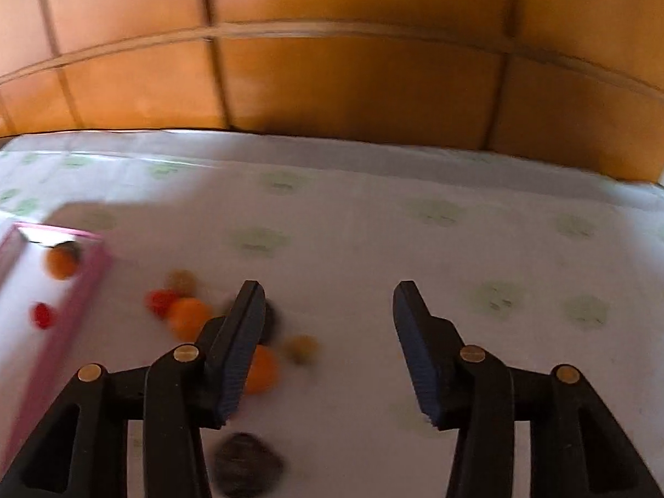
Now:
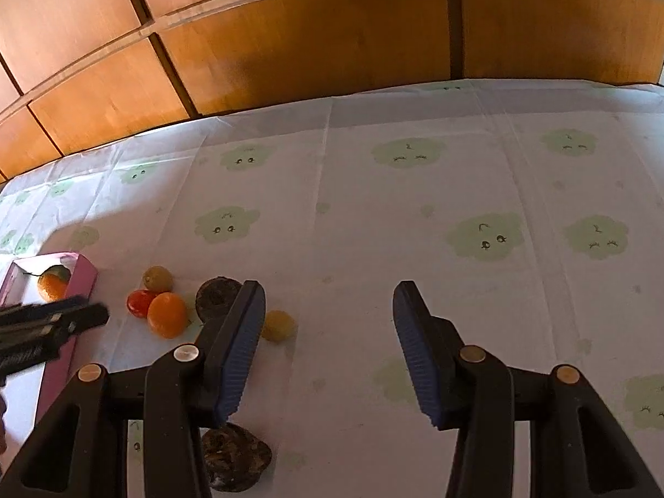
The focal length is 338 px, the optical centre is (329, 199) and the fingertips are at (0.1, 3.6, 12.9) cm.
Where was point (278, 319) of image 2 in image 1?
[302, 344]
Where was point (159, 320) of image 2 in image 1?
[179, 324]
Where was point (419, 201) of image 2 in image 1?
[440, 257]
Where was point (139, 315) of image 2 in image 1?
[158, 315]
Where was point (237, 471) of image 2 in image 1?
[254, 480]
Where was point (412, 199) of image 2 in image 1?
[433, 255]
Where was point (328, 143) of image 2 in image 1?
[363, 188]
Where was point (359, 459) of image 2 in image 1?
[367, 478]
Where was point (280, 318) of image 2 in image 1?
[304, 344]
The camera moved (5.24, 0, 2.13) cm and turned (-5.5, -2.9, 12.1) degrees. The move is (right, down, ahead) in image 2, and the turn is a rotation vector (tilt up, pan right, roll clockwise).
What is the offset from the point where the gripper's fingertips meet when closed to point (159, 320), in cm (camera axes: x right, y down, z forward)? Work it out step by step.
Same point in image 1: (179, 324)
Lens distortion: too large to triangulate
Depth by eye ~ 22.9 cm
Right of the camera ~ -13.3 cm
Down from the camera ~ 9.5 cm
Offset = (right, down, depth) - fingertips = (-13.3, 9.5, 22.9) - (0.1, 3.6, 12.9) = (-13.4, 5.9, 10.0) cm
Between the fingers? no
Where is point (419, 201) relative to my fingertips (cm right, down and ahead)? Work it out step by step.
Same point in image 1: (440, 257)
Lens distortion: too large to triangulate
Depth by eye ~ 28.8 cm
Right of the camera ~ 7.9 cm
Down from the camera ~ 0.2 cm
Offset = (right, down, depth) - fingertips = (7.9, 0.2, 28.8) - (0.1, 3.6, 12.9) = (7.8, -3.4, 15.9) cm
Between the fingers? no
